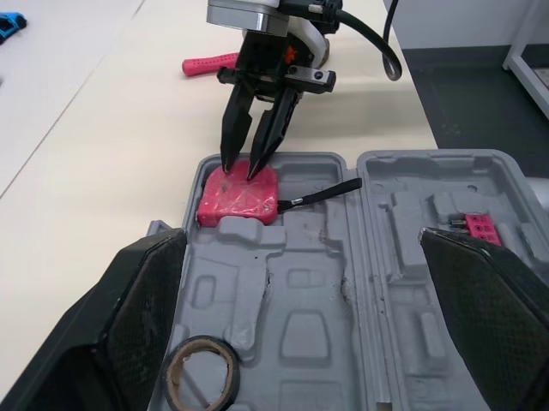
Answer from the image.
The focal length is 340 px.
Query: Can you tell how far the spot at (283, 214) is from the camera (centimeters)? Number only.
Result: 25.8
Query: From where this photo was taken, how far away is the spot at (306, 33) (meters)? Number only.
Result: 0.237
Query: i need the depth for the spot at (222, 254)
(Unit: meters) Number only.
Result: 0.239
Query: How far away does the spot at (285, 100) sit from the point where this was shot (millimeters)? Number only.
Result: 247
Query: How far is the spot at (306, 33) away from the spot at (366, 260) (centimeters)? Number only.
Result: 16.1
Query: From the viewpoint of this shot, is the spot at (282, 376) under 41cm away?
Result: yes
